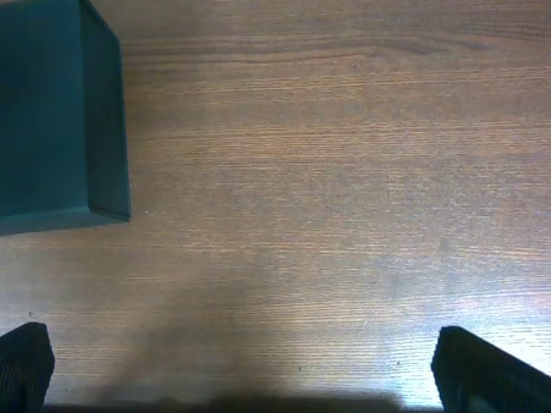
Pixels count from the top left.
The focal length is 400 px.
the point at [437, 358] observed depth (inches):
3.9
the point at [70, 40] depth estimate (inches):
11.8
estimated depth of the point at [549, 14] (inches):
14.9
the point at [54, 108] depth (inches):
11.6
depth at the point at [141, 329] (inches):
14.0
